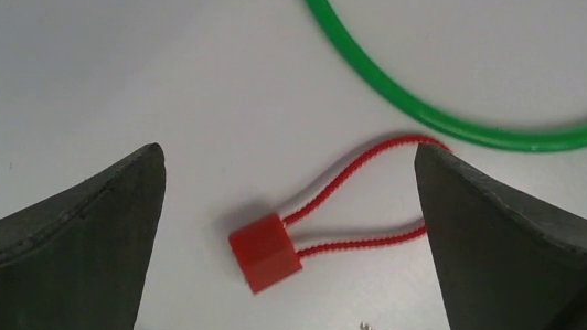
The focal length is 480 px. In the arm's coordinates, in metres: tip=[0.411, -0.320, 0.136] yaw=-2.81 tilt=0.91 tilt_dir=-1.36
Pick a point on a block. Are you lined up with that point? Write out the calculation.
Block: at (265, 251)
Going straight down, the gripper lands at: (260, 133)
Error right in the image ≈ 0.001 m
Error up in the image ≈ -0.062 m
Image right, in the arm's axes = (cos(yaw), sin(yaw)) = (cos(-2.81), sin(-2.81)) = (-0.946, -0.326)
Image up, in the arm's axes = (-sin(yaw), cos(yaw)) = (0.326, -0.946)
Move = error right · image right + error up · image up = 0.001 · (-0.946, -0.326) + (-0.062) · (0.326, -0.946) = (-0.021, 0.058) m
Target = tip + move = (0.411, -0.320) + (-0.021, 0.058) = (0.390, -0.262) m
Length of the move = √((-0.021)² + 0.058²) = 0.062 m
Lined up (within 0.02 m)? 0.062 ≥ 0.02, so no
